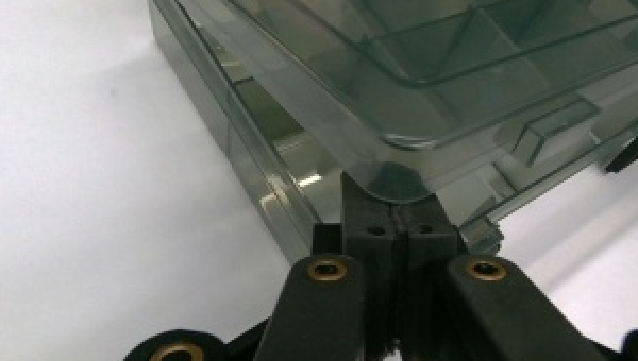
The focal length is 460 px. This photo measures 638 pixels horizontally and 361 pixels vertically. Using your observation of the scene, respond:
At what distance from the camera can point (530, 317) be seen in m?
0.061

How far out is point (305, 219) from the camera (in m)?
0.097

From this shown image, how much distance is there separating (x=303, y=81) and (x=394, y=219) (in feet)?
0.102

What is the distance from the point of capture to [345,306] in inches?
2.58

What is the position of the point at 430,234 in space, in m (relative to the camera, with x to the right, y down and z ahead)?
(0.020, 0.010, 0.081)

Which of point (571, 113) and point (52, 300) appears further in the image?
point (52, 300)

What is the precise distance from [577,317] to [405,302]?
11.0cm

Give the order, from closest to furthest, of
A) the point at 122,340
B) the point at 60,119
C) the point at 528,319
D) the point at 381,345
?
the point at 528,319 < the point at 381,345 < the point at 122,340 < the point at 60,119

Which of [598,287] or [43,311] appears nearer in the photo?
[43,311]

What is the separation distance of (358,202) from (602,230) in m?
0.140

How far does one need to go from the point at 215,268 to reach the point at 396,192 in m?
0.076

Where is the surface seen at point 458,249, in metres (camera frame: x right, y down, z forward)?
(0.025, 0.013, 0.082)

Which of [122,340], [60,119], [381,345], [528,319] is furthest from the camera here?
[60,119]

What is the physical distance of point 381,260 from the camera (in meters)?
0.081

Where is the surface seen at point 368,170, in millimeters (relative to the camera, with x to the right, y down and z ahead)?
(9, -2, 83)

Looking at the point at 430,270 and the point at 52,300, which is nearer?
the point at 430,270

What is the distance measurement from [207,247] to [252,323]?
1.09 inches

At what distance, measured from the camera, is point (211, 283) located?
0.139m

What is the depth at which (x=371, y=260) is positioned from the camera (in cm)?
8.2

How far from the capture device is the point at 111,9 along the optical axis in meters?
0.186

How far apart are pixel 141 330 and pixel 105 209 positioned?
0.040 metres

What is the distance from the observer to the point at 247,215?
153 mm

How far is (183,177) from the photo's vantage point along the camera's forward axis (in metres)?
0.155
